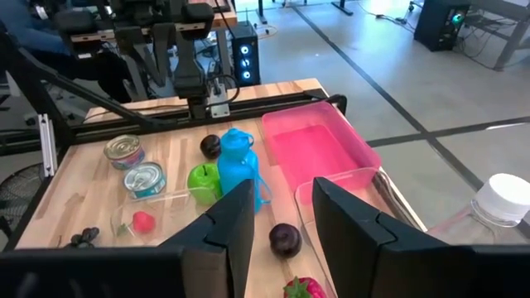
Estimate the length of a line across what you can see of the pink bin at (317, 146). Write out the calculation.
Physical span: about 20.2 cm
Edges: (272, 154), (356, 132)
Span in the image = sqrt((356 - 272)^2 + (154 - 132)^2) = 87 px
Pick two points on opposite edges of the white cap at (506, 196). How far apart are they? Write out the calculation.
Physical span: about 3.6 cm
Edges: (494, 216), (518, 177)
Span in the image = sqrt((518 - 494)^2 + (216 - 177)^2) = 46 px
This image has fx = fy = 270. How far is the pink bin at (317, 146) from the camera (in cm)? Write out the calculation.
Distance = focal length * physical span / span in the image = 270 * 20.2 / 87 = 62.7 cm
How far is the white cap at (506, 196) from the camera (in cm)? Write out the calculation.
Distance = focal length * physical span / span in the image = 270 * 3.6 / 46 = 21.1 cm
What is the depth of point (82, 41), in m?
0.337
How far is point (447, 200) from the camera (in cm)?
157.6
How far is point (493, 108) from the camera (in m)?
2.265
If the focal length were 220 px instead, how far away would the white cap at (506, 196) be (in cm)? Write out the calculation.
Distance = focal length * physical span / span in the image = 220 * 3.6 / 46 = 17.2 cm
